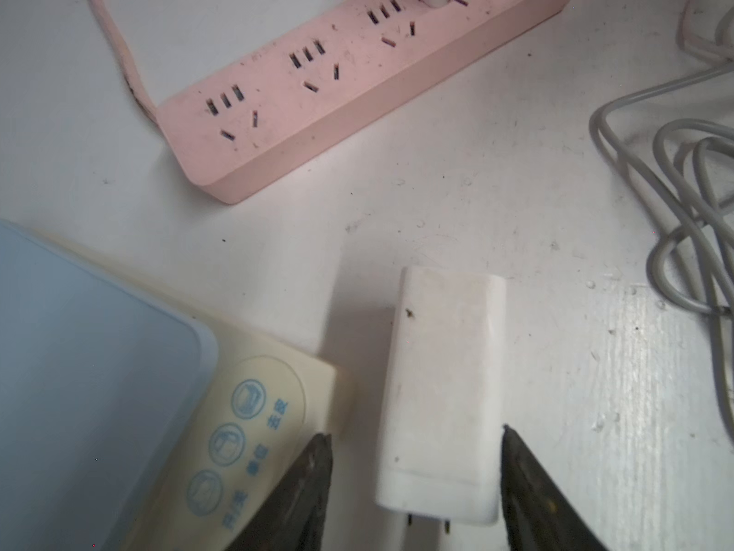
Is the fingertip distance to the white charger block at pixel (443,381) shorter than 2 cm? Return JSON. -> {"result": false}
